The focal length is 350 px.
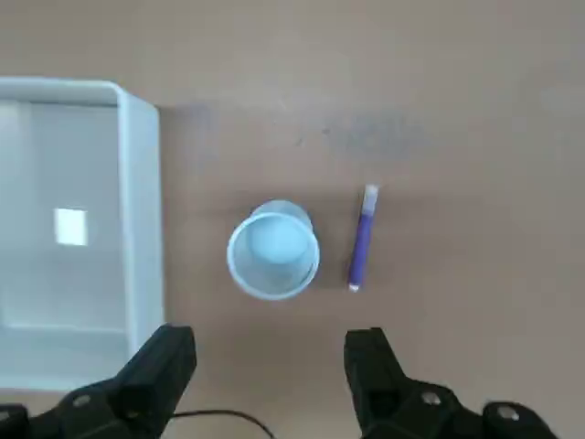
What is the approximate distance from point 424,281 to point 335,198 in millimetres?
160

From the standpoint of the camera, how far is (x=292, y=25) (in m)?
0.394

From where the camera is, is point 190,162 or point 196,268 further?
point 196,268

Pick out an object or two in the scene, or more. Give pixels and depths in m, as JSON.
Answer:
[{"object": "pencil holder", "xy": [271, 250], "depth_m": 0.444}]

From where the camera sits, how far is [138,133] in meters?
0.354

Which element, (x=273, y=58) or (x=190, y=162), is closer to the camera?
(x=273, y=58)

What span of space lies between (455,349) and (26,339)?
0.570 metres

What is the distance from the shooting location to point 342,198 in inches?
17.10

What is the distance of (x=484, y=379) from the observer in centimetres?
48.6

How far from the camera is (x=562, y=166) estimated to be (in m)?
0.424

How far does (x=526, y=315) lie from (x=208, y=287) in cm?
42.2

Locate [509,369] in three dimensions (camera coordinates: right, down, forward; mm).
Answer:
(295, 202, 483)

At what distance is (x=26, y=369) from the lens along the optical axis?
40.7 cm

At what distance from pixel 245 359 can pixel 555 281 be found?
422mm

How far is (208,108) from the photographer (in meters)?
0.414

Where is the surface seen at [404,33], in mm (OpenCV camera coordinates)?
(123, -214, 394)

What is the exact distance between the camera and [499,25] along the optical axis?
39.2 centimetres
